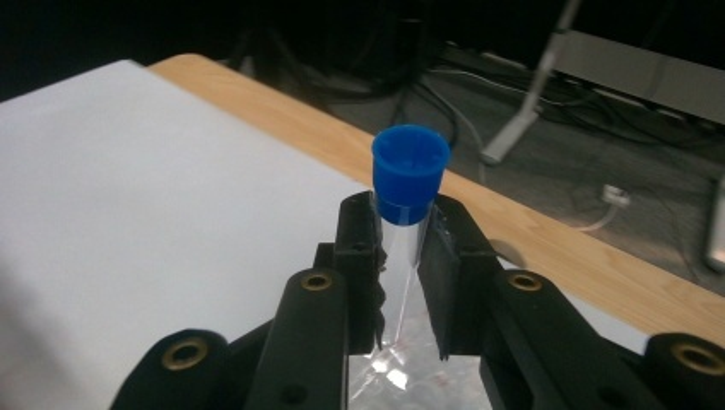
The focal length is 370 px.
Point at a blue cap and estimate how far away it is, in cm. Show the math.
Position in the image: (409, 171)
Opposite edges: (373, 175), (442, 175)
Size in pixels = 442 - 373 = 69 px
Actual size: about 1.2 cm
Depth = focal length * actual size / size in pixels = 370 * 1.2 / 69 = 6.4 cm
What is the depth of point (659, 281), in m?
0.330
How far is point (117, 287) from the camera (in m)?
0.276
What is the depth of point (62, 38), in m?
0.998
